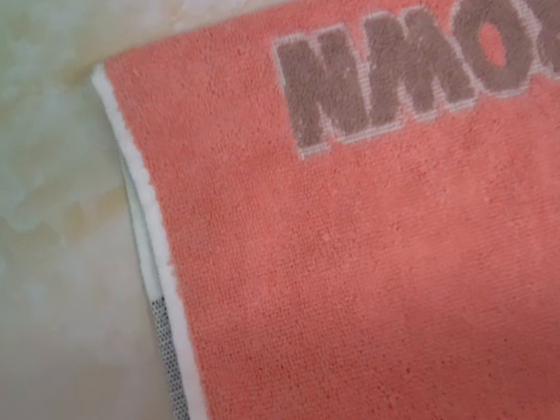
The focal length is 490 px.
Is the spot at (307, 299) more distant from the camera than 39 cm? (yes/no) No
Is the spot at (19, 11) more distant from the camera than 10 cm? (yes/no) Yes
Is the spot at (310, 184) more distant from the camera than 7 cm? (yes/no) Yes
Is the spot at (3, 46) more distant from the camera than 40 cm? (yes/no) No
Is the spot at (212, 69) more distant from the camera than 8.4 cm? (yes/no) Yes
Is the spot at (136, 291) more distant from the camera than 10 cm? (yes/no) Yes
